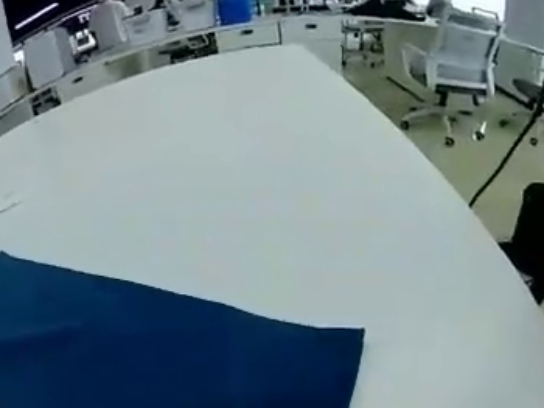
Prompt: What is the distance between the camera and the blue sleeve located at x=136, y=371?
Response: Approximately 0.129 m.

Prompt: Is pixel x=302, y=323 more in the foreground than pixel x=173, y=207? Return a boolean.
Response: True

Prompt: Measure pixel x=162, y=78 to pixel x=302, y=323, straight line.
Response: Approximately 0.683 m.

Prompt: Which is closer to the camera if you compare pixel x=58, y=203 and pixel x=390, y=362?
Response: Pixel x=390, y=362.

